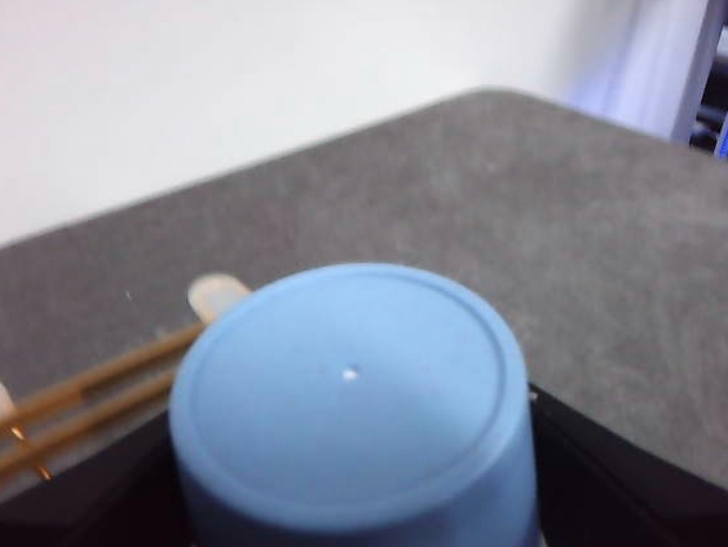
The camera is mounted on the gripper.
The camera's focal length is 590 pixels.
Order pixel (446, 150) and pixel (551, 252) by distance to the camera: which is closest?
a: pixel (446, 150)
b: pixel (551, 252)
b
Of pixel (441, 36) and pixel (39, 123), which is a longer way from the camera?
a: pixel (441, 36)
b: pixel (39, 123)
a
